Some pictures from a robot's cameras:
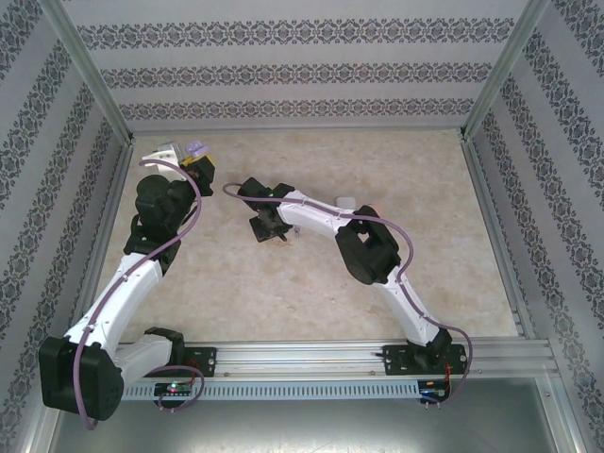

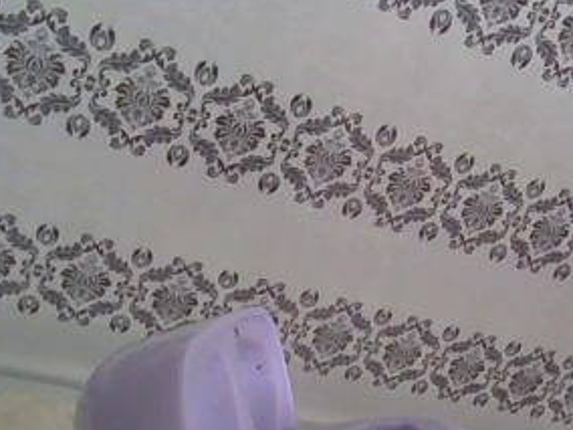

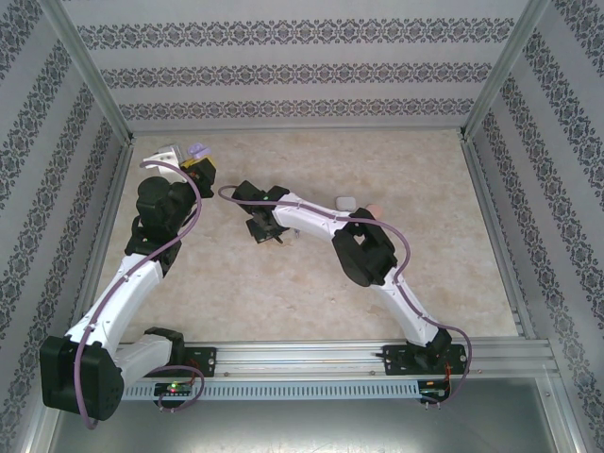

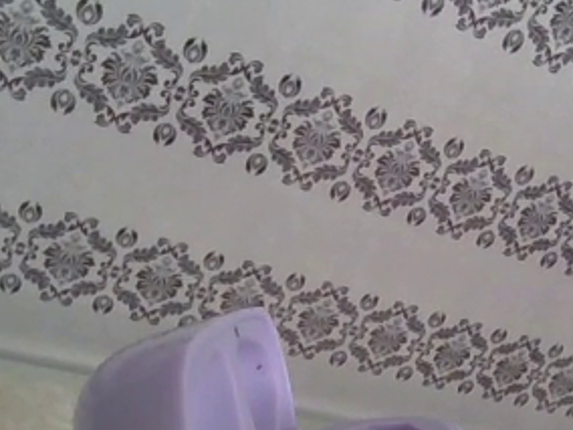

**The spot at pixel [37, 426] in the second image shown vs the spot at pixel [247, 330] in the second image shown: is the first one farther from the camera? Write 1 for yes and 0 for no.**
1

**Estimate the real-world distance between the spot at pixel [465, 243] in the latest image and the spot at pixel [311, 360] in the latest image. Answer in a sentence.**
I get 14.8 centimetres.

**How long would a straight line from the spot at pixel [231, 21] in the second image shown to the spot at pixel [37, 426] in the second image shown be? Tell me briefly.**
Looks like 27.7 centimetres.

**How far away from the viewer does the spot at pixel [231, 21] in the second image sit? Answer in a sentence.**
I'd say 47.1 centimetres.

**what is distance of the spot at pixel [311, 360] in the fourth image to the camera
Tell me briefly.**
Estimated at 60.7 centimetres.

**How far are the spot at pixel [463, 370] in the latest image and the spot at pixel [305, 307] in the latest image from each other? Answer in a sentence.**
That's roughly 15.3 centimetres.

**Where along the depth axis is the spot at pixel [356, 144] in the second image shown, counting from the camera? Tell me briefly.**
51.8 centimetres.

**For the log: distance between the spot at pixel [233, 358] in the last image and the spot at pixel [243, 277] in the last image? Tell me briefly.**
Straight line: 47.7 centimetres.

